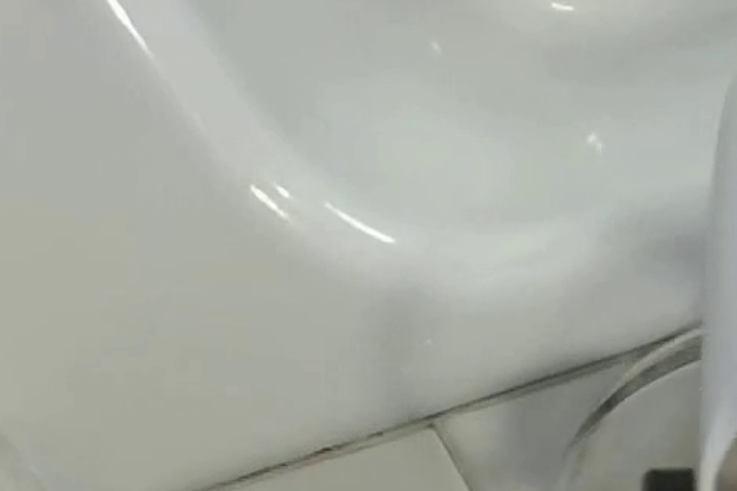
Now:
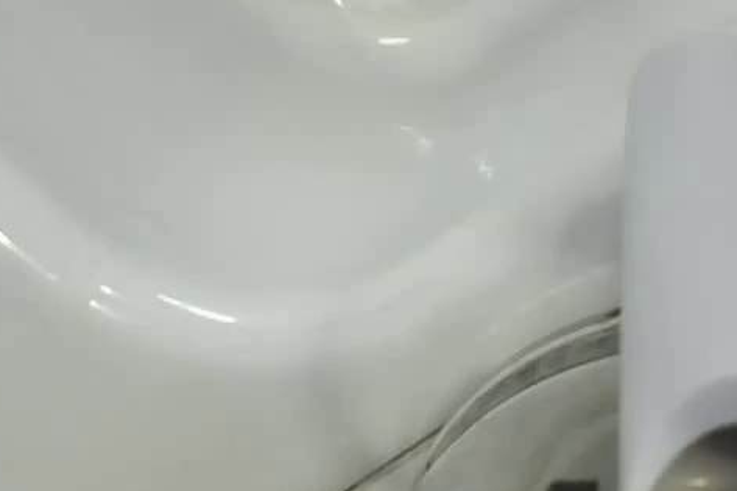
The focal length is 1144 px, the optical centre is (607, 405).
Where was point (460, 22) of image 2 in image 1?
[622, 5]
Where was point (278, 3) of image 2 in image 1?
out of view
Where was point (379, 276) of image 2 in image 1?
[517, 229]
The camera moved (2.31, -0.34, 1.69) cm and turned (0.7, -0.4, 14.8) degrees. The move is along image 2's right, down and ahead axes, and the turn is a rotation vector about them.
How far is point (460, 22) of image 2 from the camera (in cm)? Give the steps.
Match in image 1: (622, 5)
Lens distortion: small
Without the rotation = (622, 5) rotated by (-0.7, 0.4, -14.8) degrees = (529, 29)
Disparity in x = 529 − 460 = 69 px
Pixels from centre = 529 − 607 = -78 px
Depth = (focal length × move right − pixels from centre × move ahead) ÷ disparity = (1144 × 2.31 − (-78) × 1.69) ÷ 69 = (2642.64 − (-131.82)) ÷ 69 = 2774.46 ÷ 69 = 40.2 cm
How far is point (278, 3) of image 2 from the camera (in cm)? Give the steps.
Match in image 1: out of view, so can't triangulate
Depth by eye ≈ 39.9 cm
